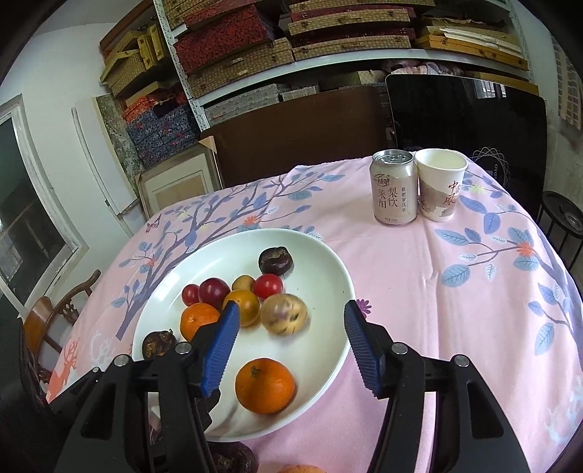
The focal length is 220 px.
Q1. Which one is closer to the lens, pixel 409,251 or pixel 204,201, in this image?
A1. pixel 409,251

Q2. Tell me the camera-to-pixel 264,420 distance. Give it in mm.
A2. Roughly 130 mm.

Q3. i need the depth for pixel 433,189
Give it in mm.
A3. Approximately 228 mm.

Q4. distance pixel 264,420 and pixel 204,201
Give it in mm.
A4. Approximately 499 mm.

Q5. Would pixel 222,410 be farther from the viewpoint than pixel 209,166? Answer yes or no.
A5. No.

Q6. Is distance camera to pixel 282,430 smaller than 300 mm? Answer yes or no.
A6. Yes.

